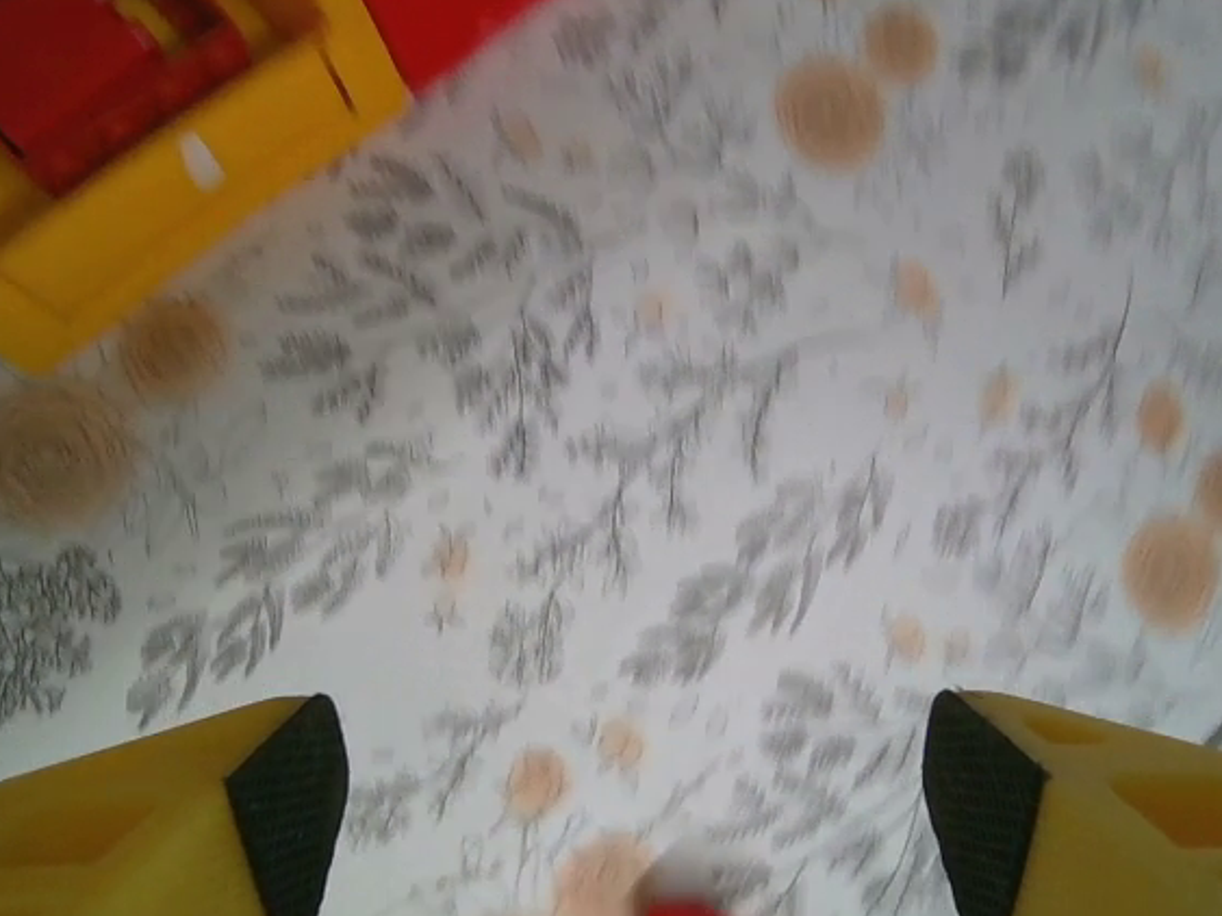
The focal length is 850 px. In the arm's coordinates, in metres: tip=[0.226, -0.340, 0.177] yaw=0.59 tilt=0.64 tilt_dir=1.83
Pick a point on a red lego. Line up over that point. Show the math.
Red lego: pixel (439, 5)
Where the gripper would land: (502, 622)
Error right in the picture ≈ -0.022 m
Error up in the picture ≈ 0.163 m
Picture right, in the arm's axes = (cos(yaw), sin(yaw)) = (cos(0.59), sin(0.59)) = (0.831, 0.556)
Picture up, in the arm's axes = (-sin(yaw), cos(yaw)) = (-0.556, 0.831)
Move = error right × picture right + error up × picture up = -0.022 × (0.831, 0.556) + 0.163 × (-0.556, 0.831) = (-0.109, 0.123) m
Target = tip + move = (0.226, -0.340) + (-0.109, 0.123) = (0.117, -0.217) m
Length of the move = √((-0.109)² + 0.123²) = 0.164 m
Lined up before moving (within 0.02 m)? 0.164 ≥ 0.02, so no
